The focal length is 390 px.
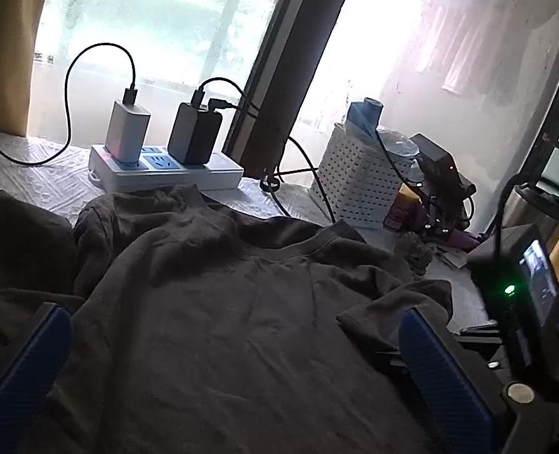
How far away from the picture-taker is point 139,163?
15.06 inches

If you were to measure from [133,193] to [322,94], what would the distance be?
0.343 meters

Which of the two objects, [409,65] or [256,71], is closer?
[256,71]

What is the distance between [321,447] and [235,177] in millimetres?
343

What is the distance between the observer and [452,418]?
0.251ft

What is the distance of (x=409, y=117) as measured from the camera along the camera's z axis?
2.238ft

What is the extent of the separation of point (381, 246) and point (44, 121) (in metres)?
0.475

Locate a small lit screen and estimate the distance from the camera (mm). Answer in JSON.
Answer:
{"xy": [536, 285], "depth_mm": 178}

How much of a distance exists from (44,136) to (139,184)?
175 mm

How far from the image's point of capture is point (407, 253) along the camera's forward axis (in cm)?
47.4

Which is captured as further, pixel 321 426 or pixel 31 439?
pixel 321 426

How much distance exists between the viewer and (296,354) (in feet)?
0.888

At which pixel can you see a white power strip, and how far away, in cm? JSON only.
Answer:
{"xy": [164, 165], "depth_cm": 39.9}

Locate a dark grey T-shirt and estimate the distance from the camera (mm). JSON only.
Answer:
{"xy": [239, 348], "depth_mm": 255}

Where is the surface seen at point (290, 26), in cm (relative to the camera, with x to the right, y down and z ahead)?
(2.0, -27.2, 47.4)

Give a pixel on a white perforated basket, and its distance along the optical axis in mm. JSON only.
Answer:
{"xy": [358, 172], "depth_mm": 476}

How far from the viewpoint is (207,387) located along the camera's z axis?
21.5 cm

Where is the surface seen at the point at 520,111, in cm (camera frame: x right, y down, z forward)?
(65.0, -28.9, 84.2)

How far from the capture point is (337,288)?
1.191 feet

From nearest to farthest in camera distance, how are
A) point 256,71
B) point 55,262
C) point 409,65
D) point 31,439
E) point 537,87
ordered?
point 31,439 < point 55,262 < point 256,71 < point 409,65 < point 537,87

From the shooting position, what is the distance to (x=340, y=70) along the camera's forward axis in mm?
557
